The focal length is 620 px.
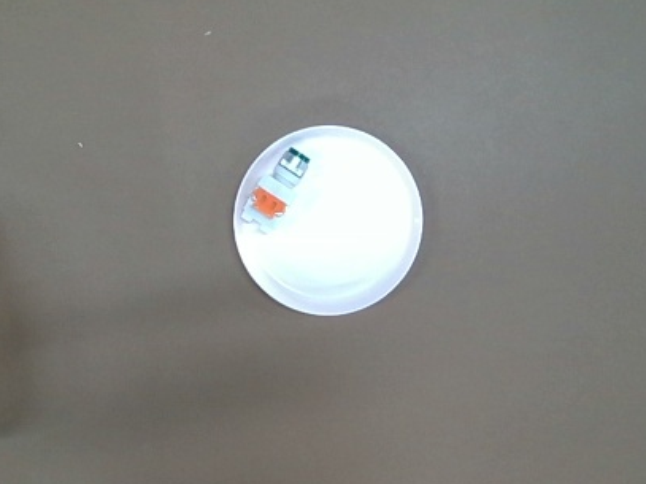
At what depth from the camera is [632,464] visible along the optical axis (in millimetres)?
637

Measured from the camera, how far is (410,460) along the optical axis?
63.6cm

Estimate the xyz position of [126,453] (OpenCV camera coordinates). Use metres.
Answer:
(-0.211, 0.226, 0.635)

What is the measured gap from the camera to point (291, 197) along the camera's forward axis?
59.3cm

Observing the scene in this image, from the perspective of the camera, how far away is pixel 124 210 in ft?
2.03

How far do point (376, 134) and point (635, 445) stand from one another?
0.42m

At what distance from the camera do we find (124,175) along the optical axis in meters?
0.61

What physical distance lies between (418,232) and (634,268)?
0.22 metres

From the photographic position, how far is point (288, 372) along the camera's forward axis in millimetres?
629

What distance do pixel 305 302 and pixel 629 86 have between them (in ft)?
1.23

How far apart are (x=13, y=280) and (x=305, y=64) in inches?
14.53

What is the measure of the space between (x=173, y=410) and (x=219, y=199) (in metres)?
0.23

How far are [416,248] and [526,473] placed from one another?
0.27 metres

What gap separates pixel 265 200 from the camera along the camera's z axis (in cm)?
58.9

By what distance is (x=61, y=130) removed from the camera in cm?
61.2

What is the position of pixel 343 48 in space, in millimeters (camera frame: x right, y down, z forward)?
(19, -185, 608)

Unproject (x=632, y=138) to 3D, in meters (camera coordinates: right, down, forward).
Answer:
(0.301, -0.099, 0.615)

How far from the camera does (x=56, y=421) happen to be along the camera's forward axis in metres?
0.63
